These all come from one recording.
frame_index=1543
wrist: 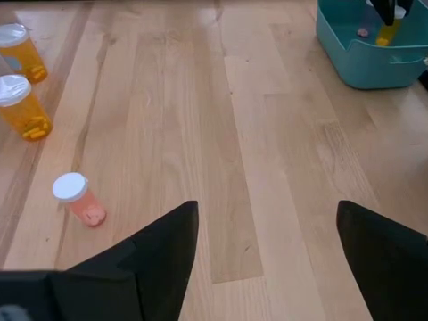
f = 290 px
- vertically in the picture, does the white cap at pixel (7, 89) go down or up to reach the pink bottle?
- down
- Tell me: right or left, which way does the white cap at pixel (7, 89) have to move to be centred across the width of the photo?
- right
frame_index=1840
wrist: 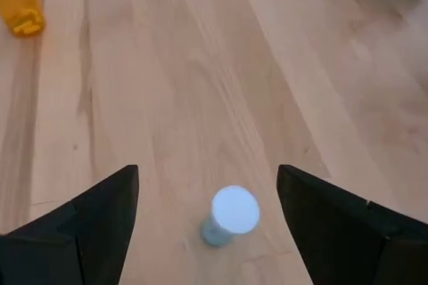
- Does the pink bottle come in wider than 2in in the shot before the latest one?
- no
